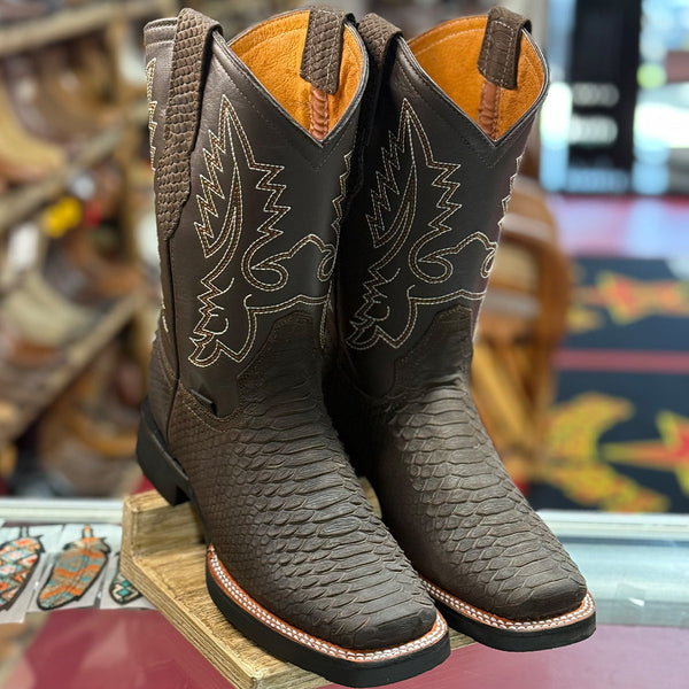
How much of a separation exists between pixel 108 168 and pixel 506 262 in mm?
955

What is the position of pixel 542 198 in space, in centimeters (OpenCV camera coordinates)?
(51, -38, 257)

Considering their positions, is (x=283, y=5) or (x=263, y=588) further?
(x=283, y=5)

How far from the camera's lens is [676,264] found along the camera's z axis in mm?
4270

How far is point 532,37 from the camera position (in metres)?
0.80

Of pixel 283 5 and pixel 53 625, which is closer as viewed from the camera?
pixel 53 625

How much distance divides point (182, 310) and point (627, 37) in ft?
16.4

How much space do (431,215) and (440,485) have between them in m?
0.23

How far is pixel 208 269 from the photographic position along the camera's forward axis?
80cm

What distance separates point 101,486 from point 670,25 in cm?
434

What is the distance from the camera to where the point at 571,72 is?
5.34 metres

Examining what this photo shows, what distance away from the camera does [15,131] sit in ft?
6.67

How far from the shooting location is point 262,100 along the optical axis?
71 cm

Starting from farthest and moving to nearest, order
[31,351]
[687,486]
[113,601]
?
[687,486] → [31,351] → [113,601]

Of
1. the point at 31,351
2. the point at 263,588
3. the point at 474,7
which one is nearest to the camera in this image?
the point at 263,588

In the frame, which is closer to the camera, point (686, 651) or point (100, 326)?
point (686, 651)

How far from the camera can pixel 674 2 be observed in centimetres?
527

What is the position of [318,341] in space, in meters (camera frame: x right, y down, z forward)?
(-0.02, 0.00, 0.84)

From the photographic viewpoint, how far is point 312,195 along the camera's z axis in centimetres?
75

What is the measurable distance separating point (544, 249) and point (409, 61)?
1.47 m

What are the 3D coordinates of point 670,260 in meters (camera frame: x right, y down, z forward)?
(1.41, -0.37, 4.33)

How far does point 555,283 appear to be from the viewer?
223 cm

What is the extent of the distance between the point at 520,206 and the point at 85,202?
102 cm
